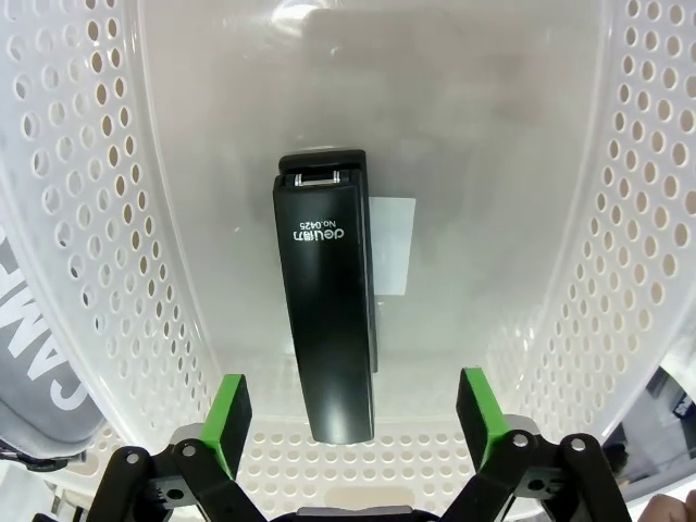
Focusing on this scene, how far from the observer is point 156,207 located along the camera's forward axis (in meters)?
0.153

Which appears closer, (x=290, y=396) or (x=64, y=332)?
(x=64, y=332)

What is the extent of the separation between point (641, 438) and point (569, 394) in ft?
5.436

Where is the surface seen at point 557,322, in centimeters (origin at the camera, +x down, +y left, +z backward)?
(2.7, -10.3, -18.0)

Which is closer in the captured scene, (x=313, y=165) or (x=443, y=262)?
(x=313, y=165)

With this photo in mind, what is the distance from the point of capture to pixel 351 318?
5.66 inches

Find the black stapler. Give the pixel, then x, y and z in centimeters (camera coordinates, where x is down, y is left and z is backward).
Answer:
[327, 315], at (1.7, 0.9, -14.3)

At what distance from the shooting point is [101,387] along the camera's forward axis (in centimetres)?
12.7

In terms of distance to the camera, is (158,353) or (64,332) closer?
(64,332)

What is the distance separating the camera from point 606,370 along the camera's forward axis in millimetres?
139

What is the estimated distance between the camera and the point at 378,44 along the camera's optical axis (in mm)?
121

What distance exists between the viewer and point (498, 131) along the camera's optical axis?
138 mm

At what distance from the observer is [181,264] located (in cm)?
17.3

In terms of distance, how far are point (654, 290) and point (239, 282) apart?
0.174 m

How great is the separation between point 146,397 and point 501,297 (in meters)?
0.174

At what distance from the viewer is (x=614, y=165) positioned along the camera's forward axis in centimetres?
13.0

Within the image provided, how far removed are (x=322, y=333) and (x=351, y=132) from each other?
76 millimetres

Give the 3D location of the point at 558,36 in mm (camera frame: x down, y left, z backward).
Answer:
(-87, -77, -115)
